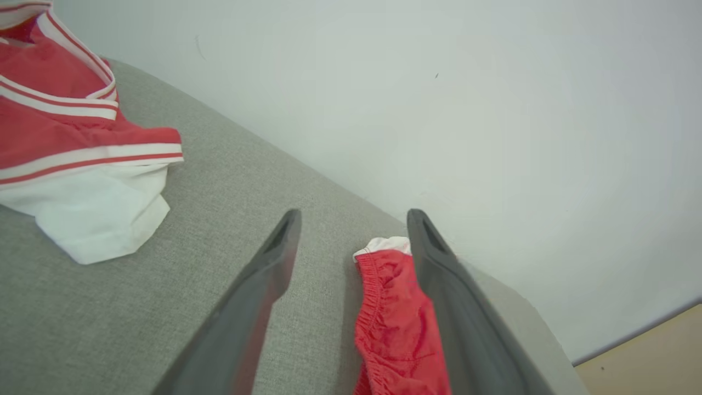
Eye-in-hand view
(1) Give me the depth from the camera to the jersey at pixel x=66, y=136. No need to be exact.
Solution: 0.17 metres.
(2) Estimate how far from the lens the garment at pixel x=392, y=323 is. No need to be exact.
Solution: About 0.24 metres.
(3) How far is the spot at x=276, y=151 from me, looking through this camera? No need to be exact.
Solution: About 0.41 metres from the camera.
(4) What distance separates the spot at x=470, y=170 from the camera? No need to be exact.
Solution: It's about 0.64 metres away.
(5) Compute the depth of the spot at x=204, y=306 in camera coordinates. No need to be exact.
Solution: 0.18 metres, roughly.
